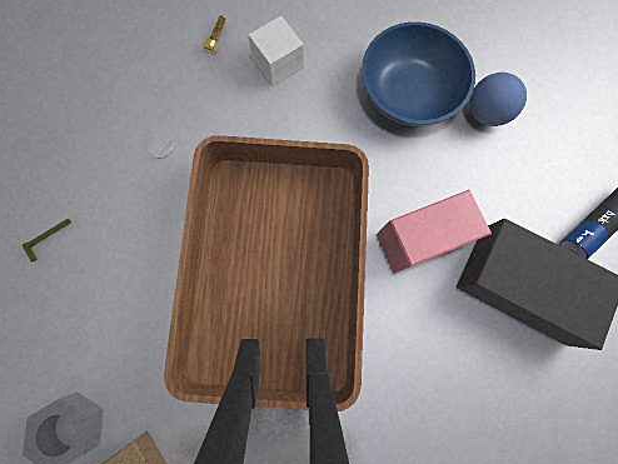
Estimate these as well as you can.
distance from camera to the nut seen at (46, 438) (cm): 25.7
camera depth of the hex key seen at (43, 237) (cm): 29.0
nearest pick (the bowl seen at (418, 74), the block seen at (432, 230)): block
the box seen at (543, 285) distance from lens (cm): 25.8
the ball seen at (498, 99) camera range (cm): 28.4
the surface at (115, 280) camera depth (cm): 28.8
